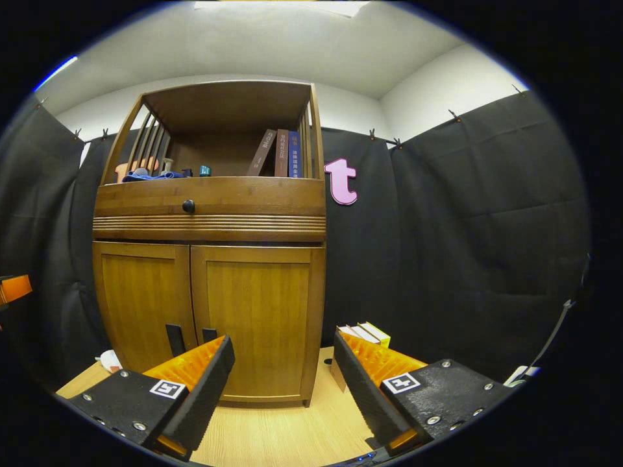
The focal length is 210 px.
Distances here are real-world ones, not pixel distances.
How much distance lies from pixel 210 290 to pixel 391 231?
1105mm

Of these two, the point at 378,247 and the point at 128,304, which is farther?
the point at 378,247

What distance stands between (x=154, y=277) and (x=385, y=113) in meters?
3.091

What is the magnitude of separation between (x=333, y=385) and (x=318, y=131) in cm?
101.4

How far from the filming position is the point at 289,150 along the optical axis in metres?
0.718

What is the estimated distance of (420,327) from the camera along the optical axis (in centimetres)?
97.2

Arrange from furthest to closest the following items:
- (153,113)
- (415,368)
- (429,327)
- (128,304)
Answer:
(429,327)
(153,113)
(128,304)
(415,368)

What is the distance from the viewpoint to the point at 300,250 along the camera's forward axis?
1.453 feet

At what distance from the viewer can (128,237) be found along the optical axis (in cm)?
33.7

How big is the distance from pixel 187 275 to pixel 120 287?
0.666ft

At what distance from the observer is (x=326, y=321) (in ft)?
3.404

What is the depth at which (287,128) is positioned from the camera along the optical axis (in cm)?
87.5

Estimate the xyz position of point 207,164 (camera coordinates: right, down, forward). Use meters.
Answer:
(-0.459, -0.365, 0.810)

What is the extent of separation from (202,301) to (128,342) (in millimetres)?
296

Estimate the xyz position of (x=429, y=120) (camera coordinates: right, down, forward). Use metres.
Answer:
(1.297, -1.310, 1.586)

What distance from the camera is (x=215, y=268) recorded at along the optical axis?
401 mm

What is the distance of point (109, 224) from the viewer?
31.6 centimetres

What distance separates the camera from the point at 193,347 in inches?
14.50

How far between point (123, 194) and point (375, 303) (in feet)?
4.220

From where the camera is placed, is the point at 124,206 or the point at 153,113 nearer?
the point at 124,206

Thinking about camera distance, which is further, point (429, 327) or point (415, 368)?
point (429, 327)

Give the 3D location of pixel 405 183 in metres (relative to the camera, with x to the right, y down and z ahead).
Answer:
(0.657, -0.383, 1.291)

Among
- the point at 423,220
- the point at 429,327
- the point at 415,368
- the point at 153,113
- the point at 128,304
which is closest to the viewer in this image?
the point at 415,368
